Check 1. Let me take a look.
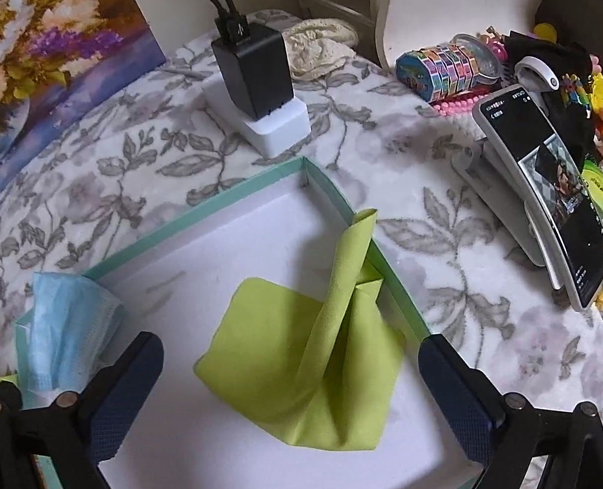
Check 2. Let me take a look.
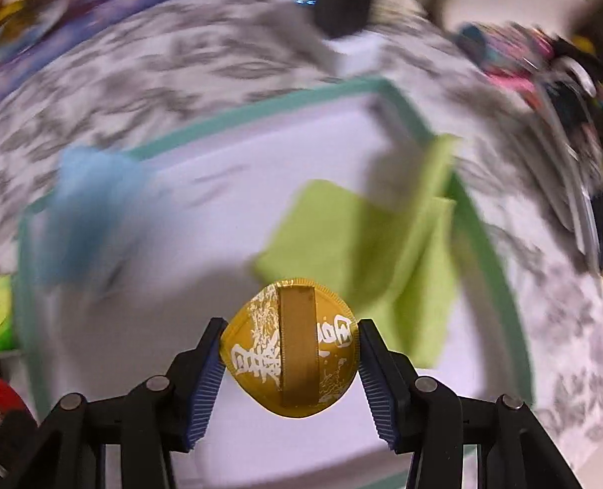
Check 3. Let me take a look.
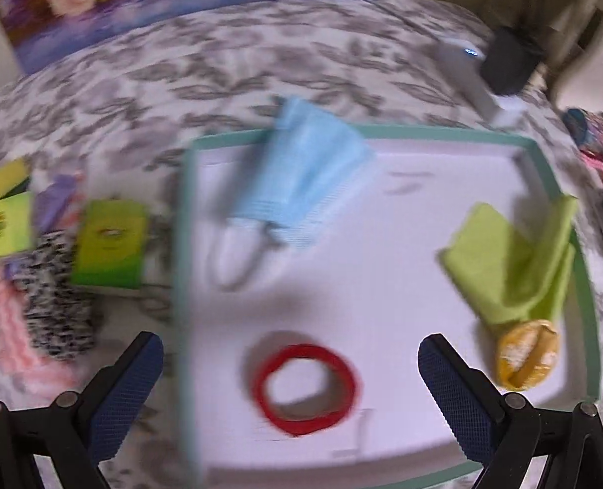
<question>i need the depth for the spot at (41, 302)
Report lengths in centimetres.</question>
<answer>13.8 cm</answer>
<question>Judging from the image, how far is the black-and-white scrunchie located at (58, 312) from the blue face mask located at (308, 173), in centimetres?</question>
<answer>17.9 cm</answer>
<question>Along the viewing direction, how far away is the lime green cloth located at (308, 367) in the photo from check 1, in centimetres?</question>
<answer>14.7 cm</answer>
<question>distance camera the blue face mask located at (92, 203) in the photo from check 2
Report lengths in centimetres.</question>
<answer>14.5 cm</answer>
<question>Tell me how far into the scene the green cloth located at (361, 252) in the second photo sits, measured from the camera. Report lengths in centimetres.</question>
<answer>17.1 cm</answer>
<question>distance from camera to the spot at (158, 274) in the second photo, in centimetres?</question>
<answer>17.1 cm</answer>
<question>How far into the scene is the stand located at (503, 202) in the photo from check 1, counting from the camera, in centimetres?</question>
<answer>19.1 cm</answer>
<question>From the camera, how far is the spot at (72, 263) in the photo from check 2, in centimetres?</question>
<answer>13.5 cm</answer>
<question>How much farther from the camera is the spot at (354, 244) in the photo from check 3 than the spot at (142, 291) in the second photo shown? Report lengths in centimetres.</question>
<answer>2.8 cm</answer>
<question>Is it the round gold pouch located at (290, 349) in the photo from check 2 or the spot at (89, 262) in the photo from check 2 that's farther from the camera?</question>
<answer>the spot at (89, 262) in the photo from check 2</answer>
